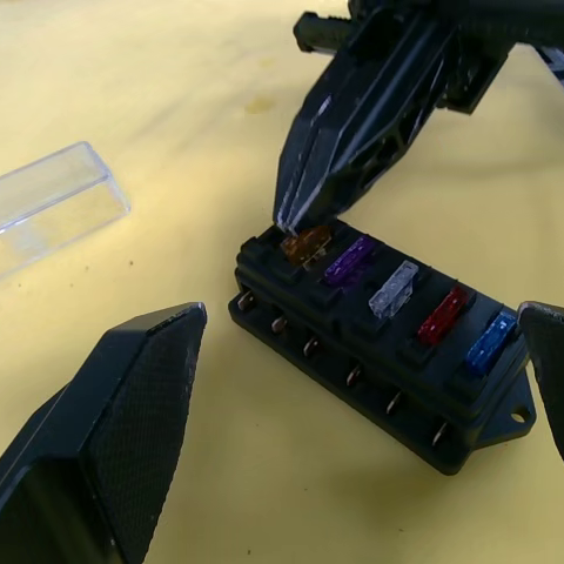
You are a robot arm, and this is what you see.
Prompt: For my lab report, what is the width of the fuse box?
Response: Roughly 5.0 centimetres.

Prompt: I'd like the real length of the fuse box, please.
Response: I'd guess 10.3 centimetres.

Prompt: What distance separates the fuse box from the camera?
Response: That's 13.1 centimetres.

